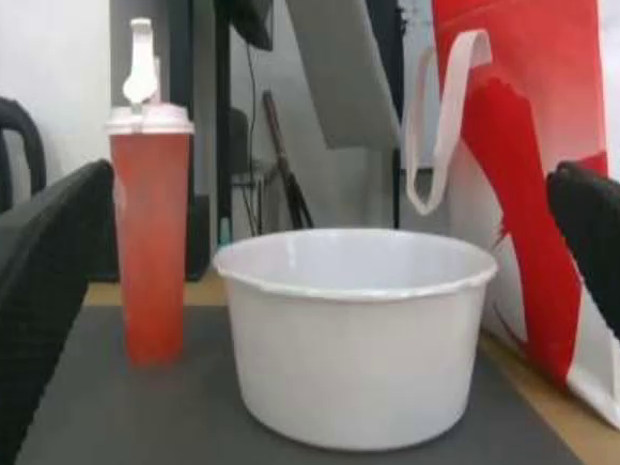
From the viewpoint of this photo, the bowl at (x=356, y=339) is 32.3 centimeters away.
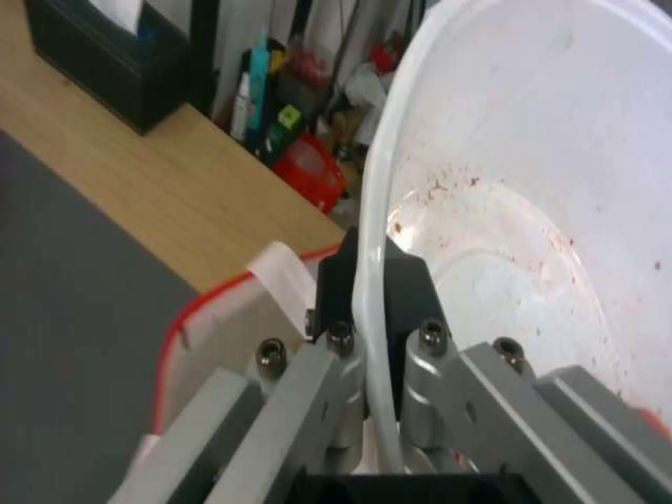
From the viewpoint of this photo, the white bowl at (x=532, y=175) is 19.6 centimeters away.
